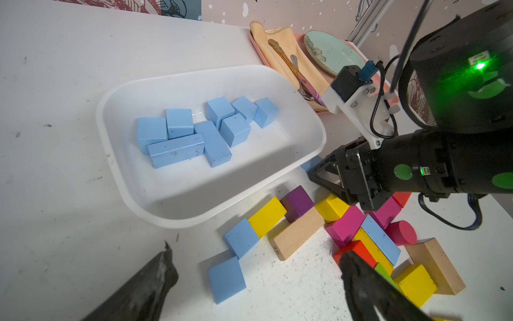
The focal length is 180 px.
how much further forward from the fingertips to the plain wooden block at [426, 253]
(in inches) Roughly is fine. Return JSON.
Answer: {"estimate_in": 4}
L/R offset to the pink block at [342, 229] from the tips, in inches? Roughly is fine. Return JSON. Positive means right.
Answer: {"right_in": 5}
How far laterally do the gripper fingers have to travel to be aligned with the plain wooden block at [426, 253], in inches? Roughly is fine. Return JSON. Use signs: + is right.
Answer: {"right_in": 9}
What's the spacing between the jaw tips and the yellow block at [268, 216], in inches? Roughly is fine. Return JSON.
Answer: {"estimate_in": 5}
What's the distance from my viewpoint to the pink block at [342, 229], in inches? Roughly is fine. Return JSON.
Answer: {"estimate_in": 9}
